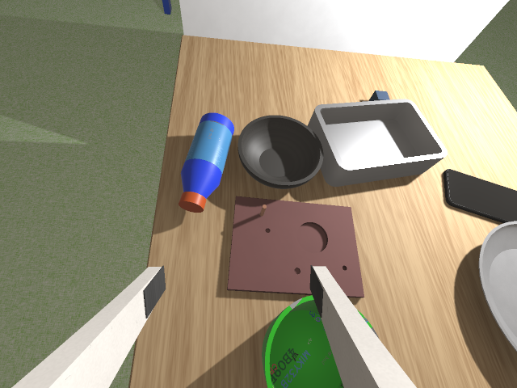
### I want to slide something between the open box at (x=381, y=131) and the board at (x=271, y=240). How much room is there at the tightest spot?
1.4 in

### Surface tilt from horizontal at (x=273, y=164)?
0 degrees

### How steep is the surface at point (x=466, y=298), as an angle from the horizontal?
0 degrees

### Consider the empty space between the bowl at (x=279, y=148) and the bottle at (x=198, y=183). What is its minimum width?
0.4 in

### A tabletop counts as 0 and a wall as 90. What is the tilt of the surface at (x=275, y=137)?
35 degrees

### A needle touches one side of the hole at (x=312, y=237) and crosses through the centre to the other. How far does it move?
1.6 in

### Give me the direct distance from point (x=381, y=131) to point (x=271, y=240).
11.0 in

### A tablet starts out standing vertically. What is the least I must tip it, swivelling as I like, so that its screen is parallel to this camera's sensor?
62 degrees

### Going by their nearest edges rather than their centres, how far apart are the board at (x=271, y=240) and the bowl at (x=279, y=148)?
0.6 in

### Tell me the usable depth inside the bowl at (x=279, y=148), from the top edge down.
1.4 in

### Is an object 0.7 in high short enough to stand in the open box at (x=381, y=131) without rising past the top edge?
yes

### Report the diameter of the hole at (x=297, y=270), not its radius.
0.3 in

